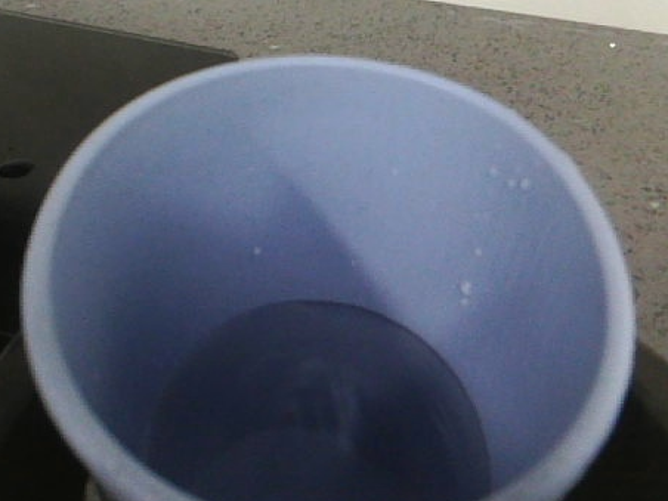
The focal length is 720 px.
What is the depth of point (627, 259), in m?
0.252
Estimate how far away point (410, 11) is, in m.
0.397
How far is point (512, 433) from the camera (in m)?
0.103
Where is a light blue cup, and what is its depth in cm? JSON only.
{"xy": [370, 185], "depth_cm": 11.8}
